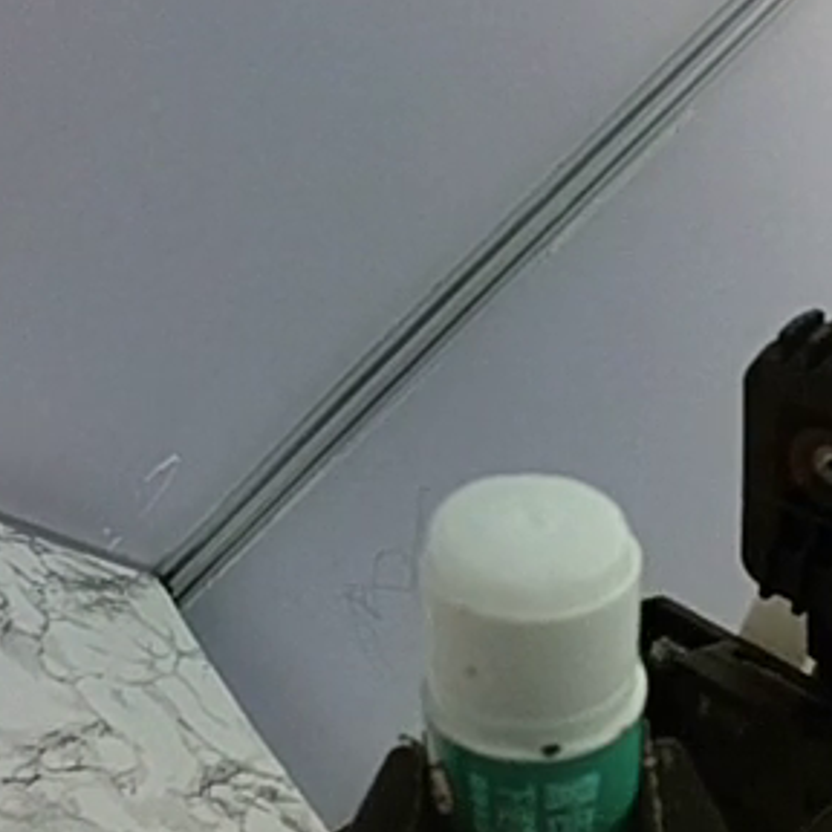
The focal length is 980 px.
**Question:** Based on the image, is the white cap at 533,556 more than 3.6 cm across?
**Answer:** no

**Question:** As seen in the frame, should the green glue stick at 533,691 be carried up or down to reach the white cap at 533,556?
**Answer:** up

